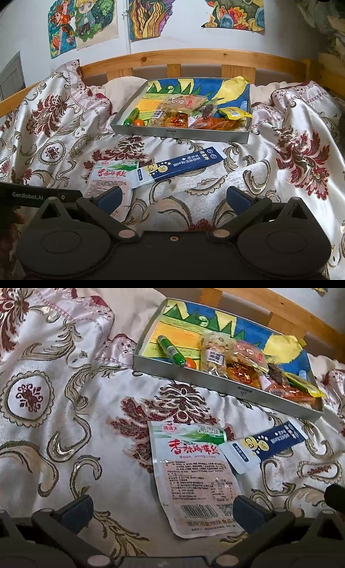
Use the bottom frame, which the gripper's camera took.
In the real scene, the metal tray at column 220, row 384 and the green tube at column 170, row 350 are separated by 0.094 m, point to point.
In the real scene, the spot at pixel column 282, row 514 and the bedspread at column 13, row 416 are separated by 0.221 m, point to point.
In the real scene, the spot at pixel column 171, row 517 and the spot at pixel column 327, row 376 are separated by 0.485 m, point to point.
